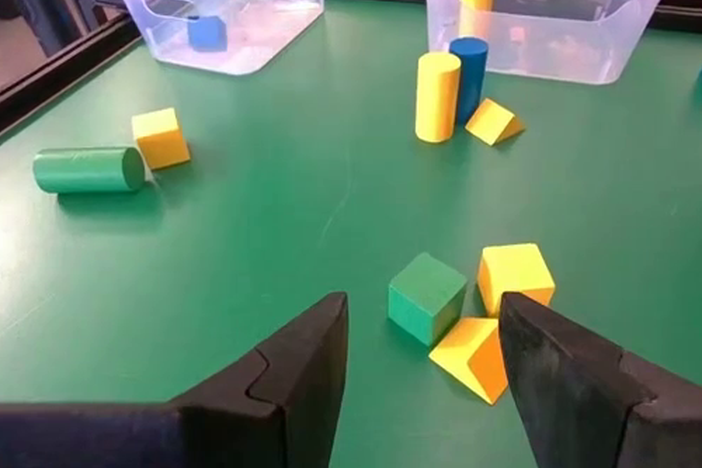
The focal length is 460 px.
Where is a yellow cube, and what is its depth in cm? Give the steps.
Position in the image: (162, 138)
Edge pixels: (150, 113), (168, 166)
Span in pixels = sqrt((168 - 150)^2 + (166 - 113)^2) = 56 px
True span ≈ 4.1 cm
Depth = focal length * true span / span in pixels = 460 * 4.1 / 56 = 33.7 cm
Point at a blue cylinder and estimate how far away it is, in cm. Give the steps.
Position in the image: (469, 75)
Edge pixels: (467, 37), (474, 109)
Span in pixels = sqrt((474 - 467)^2 + (109 - 37)^2) = 72 px
True span ≈ 5.4 cm
Depth = focal length * true span / span in pixels = 460 * 5.4 / 72 = 34.5 cm
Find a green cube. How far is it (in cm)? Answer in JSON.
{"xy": [426, 295], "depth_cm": 22.4}
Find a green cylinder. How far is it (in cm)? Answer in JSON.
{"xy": [90, 169], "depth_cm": 30.7}
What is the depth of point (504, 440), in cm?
20.8
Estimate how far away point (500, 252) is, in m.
0.24
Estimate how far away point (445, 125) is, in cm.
34.9
